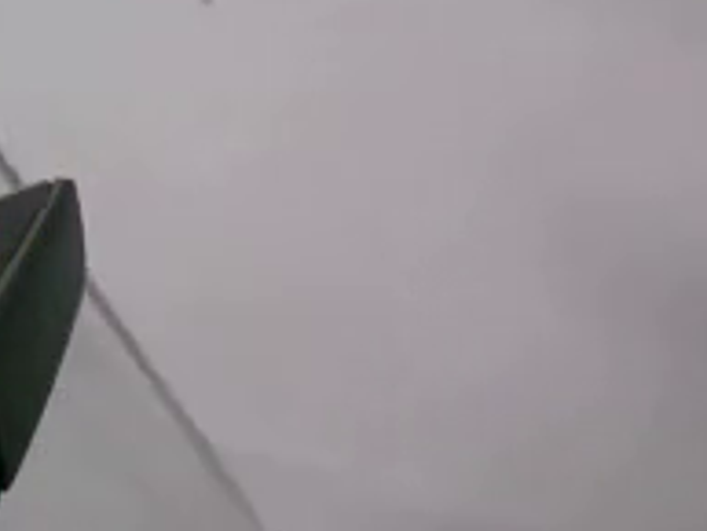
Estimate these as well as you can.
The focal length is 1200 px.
Prompt: Nearer to camera: point 489,371, or point 419,75? Tell me briefly.
Response: Point 419,75.

Prompt: Please tell me the depth of point 492,23 as seen from the camera. Tell me briefly.
Response: Looks like 26.1 cm.

Prompt: which one closer to camera, point 272,386 or point 206,173? Answer in a sentence.
Response: Point 206,173 is nearer.

